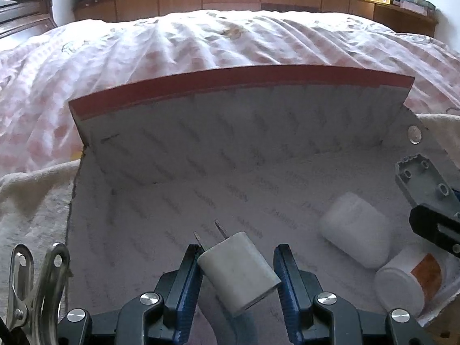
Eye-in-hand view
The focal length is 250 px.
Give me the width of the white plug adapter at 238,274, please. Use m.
0.024 m, roughly.

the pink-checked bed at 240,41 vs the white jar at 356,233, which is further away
The pink-checked bed is further.

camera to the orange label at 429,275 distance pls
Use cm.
It's roughly 10.8 cm from the lens.

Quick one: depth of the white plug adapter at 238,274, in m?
Somewhere near 0.096 m.

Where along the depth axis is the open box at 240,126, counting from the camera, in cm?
Depth: 17.9 cm.

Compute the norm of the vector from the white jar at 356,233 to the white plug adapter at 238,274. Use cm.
Best guess: 9.3 cm.

